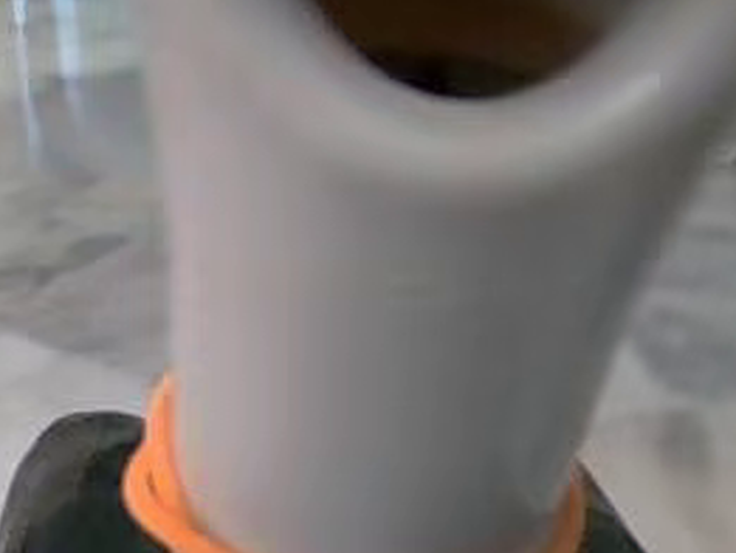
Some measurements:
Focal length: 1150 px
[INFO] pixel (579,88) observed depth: 67 mm
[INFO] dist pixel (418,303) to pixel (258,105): 14 mm
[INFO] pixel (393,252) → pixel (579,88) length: 14 mm
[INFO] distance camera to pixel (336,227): 66 mm
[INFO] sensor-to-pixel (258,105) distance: 64 mm
